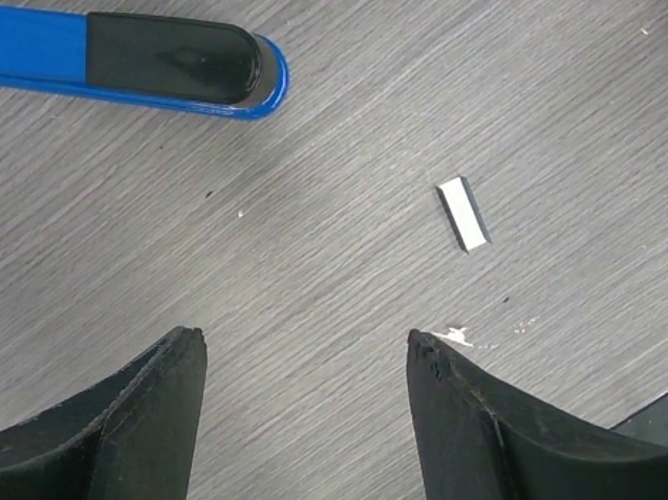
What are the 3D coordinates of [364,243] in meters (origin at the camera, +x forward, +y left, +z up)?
(0.273, -0.015, 0.003)

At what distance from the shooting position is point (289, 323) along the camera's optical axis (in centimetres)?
28.0

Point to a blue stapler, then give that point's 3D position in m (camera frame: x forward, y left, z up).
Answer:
(87, 47), at (0.195, 0.087, 0.071)

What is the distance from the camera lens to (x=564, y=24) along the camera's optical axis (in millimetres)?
257

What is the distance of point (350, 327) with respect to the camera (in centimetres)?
28.3

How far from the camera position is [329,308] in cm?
28.0

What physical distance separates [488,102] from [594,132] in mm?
54

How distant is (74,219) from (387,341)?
16.4cm

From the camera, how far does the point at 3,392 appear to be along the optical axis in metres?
0.28

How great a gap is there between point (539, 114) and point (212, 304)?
0.18m

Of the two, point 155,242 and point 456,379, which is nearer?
point 456,379

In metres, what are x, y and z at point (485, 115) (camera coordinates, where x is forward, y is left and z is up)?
(0.264, -0.070, 0.062)

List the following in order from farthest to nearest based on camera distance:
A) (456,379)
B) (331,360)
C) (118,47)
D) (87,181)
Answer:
(331,360), (87,181), (118,47), (456,379)

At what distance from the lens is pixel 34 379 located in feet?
0.91

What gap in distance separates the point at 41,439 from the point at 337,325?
8.38 inches

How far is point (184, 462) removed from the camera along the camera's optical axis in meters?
0.12

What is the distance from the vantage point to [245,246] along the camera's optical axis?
269 millimetres

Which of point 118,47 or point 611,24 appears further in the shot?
point 611,24
